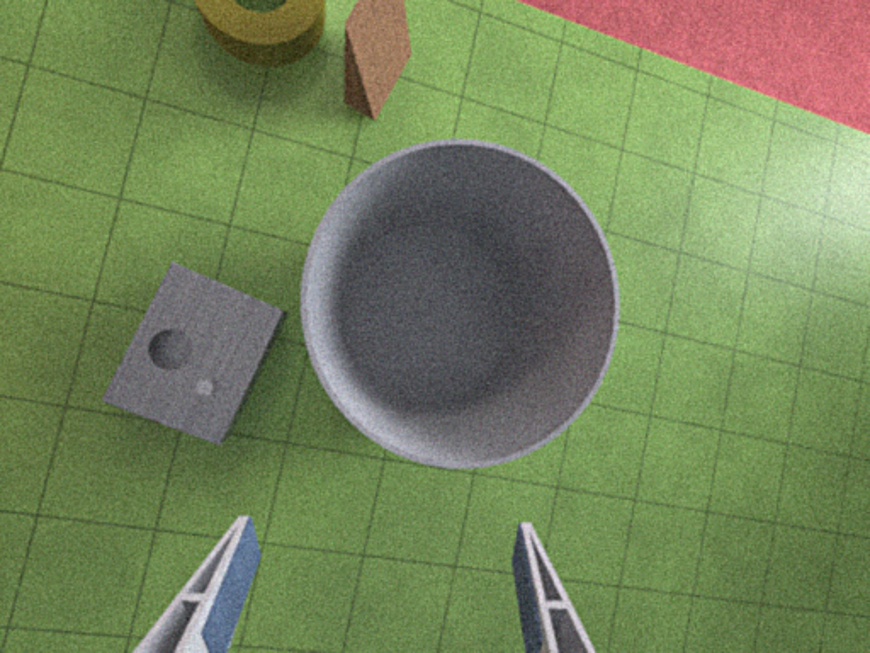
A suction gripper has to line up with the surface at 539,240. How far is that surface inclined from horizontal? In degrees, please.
83 degrees.
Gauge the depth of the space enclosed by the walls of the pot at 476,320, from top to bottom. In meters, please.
0.085 m.
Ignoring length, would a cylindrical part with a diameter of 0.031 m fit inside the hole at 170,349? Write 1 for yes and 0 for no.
0
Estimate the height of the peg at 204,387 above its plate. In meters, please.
0.006 m.
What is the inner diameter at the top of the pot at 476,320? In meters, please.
0.115 m.
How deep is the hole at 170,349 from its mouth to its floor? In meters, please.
0.009 m.
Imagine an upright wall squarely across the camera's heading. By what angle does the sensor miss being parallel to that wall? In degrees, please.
79 degrees.
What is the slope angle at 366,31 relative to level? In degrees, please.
74 degrees.
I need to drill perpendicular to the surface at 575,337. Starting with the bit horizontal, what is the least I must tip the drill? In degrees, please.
6 degrees.
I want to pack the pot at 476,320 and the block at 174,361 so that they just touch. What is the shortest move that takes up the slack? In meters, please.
0.020 m.
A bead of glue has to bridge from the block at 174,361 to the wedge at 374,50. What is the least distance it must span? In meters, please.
0.113 m.
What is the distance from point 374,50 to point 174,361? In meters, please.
0.174 m.
